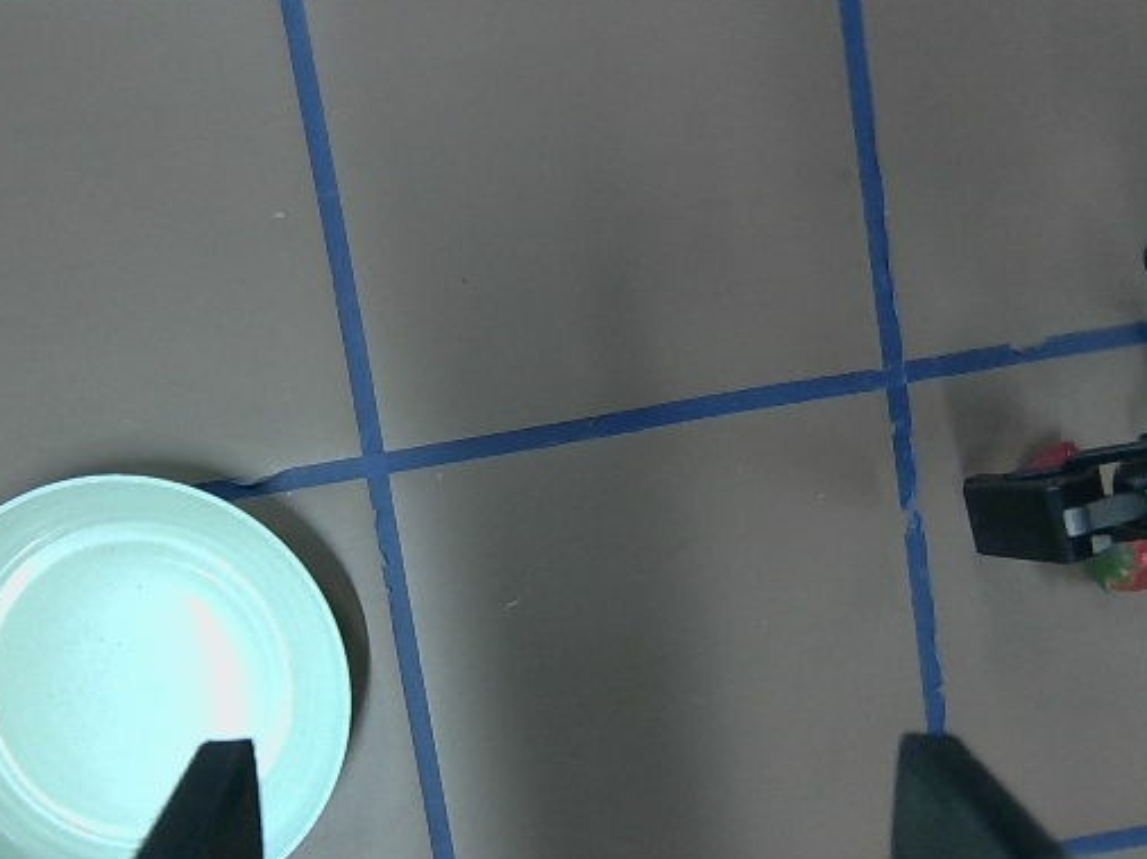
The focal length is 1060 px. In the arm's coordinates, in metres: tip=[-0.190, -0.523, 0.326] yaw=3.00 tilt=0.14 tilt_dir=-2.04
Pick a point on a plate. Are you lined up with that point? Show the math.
Plate: pixel (114, 624)
Where the gripper would land: (510, 540)
Gap right in the picture ≈ -0.173 m
Gap up in the picture ≈ -0.034 m
Picture right, in the arm's axes = (cos(yaw), sin(yaw)) = (cos(3.00), sin(3.00)) = (-0.990, 0.141)
Picture up, in the arm's axes = (-sin(yaw), cos(yaw)) = (-0.141, -0.990)
Move = gap right × picture right + gap up × picture up = -0.173 × (-0.990, 0.141) + (-0.034) × (-0.141, -0.990) = (0.176, 0.009) m
Goal = tip + move = (-0.190, -0.523) + (0.176, 0.009) = (-0.014, -0.514) m
Distance to move = √(0.176² + 0.009²) = 0.176 m
Lined up (within 0.02 m)? 0.176 ≥ 0.02, so no
